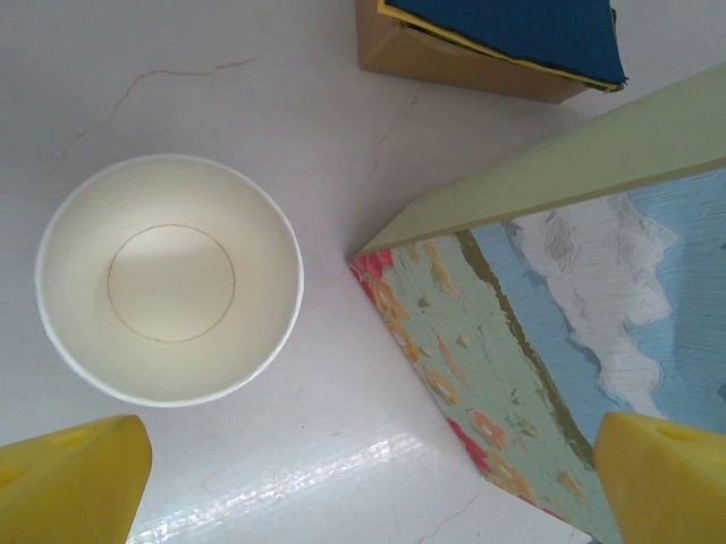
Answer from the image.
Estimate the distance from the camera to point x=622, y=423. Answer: The range from the camera to point x=622, y=423 is 8.5 cm.
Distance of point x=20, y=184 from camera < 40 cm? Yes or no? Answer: yes
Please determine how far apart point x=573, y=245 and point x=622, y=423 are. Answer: Point x=622, y=423 lies at a distance from point x=573, y=245 of about 7.9 cm.
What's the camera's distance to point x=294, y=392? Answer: The image puts point x=294, y=392 at a depth of 29.1 cm.
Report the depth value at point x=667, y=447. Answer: From the viewpoint of this photo, point x=667, y=447 is 7.3 cm away.
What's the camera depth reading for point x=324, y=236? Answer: Point x=324, y=236 lies at roughly 30.4 cm from the camera.
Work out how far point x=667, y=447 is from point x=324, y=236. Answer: Going straight from point x=667, y=447 to point x=324, y=236 covers 24.9 cm.
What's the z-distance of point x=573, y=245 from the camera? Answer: Looking through the camera, point x=573, y=245 is about 15.0 cm away.
